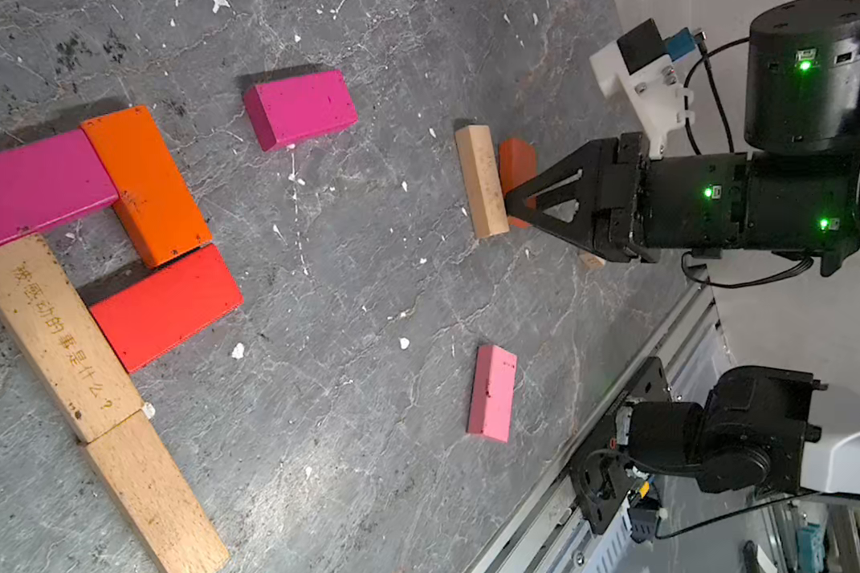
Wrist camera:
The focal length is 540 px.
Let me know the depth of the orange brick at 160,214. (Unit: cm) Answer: ~22.9 centimeters
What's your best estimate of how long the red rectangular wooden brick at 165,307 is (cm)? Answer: ~5.7 centimeters
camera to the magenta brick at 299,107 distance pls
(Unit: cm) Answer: ~28.2 centimeters
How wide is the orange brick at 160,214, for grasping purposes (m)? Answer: ~0.026 meters
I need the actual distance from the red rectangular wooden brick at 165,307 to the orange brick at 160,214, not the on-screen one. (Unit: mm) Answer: ~37 millimeters
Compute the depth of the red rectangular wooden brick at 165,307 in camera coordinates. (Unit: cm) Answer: ~22.7 centimeters
